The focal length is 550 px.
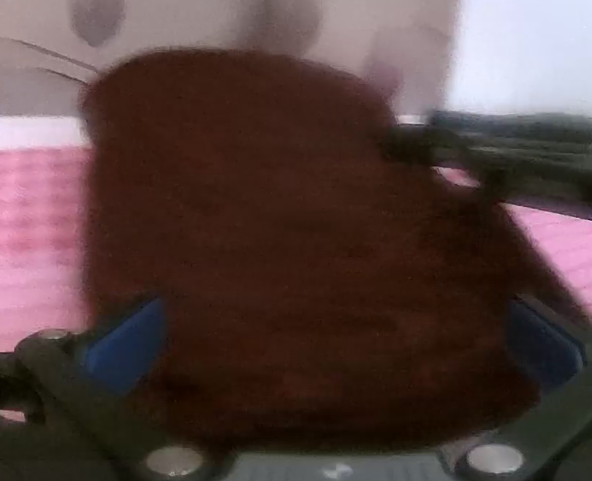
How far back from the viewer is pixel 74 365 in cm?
8.7

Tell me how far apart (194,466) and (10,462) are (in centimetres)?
2.5

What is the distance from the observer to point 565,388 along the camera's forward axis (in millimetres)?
75

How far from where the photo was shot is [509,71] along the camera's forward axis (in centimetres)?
65.9

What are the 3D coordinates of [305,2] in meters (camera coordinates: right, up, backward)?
(0.007, 0.226, -0.473)

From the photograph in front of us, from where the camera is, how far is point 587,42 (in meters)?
0.686

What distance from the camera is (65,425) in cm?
7.2

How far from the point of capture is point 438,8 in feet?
1.844

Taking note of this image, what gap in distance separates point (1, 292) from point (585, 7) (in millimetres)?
791

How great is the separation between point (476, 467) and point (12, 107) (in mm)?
521

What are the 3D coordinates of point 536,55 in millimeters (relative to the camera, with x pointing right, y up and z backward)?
(337, 252, -661)

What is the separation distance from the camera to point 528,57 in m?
0.658

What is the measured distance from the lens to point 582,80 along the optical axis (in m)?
0.728

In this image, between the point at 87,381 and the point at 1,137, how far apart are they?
437mm

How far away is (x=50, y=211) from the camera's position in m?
0.364

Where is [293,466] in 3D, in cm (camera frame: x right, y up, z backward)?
(-0.1, -2.8, -6.2)
